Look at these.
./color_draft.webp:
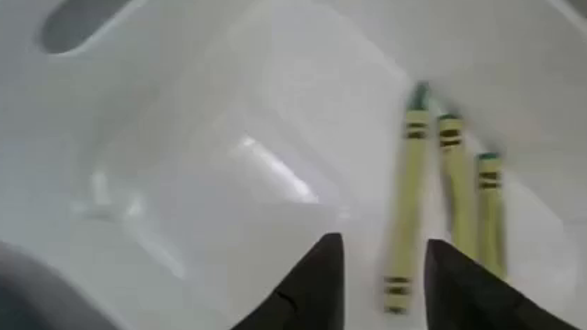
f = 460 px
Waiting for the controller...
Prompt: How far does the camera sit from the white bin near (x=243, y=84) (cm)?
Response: 19

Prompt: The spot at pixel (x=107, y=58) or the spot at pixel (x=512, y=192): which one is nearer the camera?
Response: spot at pixel (x=107, y=58)

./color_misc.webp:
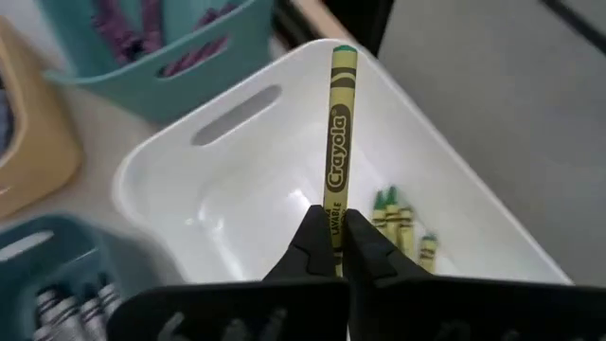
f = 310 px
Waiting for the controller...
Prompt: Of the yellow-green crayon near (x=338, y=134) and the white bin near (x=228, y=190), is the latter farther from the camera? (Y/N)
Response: Y.

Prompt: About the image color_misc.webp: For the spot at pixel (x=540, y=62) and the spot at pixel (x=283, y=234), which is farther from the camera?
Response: spot at pixel (x=540, y=62)

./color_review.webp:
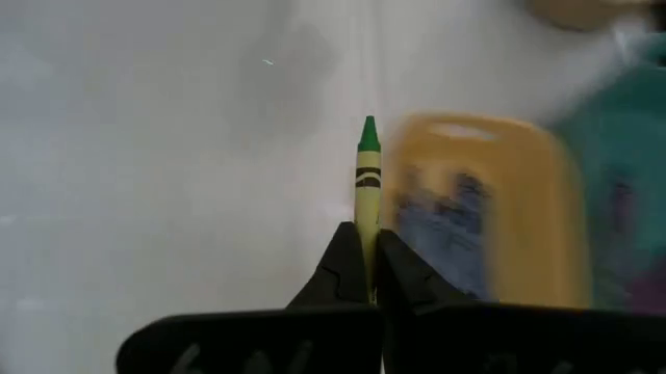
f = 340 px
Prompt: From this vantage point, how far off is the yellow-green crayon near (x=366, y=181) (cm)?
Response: 10

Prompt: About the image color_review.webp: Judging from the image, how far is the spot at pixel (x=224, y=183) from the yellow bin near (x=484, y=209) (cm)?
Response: 18

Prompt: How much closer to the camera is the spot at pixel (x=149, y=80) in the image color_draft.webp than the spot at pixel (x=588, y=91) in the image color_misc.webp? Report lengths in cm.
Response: 95

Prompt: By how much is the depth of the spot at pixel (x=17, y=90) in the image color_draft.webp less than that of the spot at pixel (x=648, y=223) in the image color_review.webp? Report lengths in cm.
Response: 12

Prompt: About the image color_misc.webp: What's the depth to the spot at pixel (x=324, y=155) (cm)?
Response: 22

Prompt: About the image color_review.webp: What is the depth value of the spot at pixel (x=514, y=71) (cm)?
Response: 28

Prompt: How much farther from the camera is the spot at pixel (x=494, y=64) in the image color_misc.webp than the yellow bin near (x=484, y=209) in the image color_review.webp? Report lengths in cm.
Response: 97

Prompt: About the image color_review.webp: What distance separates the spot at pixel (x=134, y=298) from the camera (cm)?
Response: 21

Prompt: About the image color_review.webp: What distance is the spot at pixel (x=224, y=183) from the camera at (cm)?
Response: 23

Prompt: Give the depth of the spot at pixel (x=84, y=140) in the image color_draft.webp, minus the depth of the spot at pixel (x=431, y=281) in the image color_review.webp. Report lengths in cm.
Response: 11

